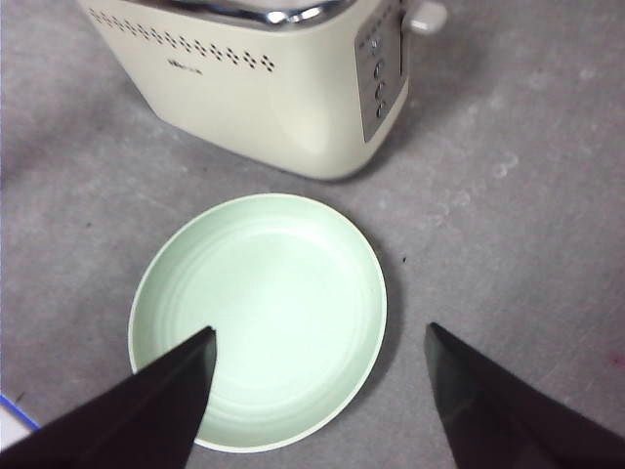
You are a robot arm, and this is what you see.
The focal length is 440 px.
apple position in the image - No apple visible.
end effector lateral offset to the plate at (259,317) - Left: 4.9 centimetres.
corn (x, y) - Not in view.
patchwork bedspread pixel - Not in view.
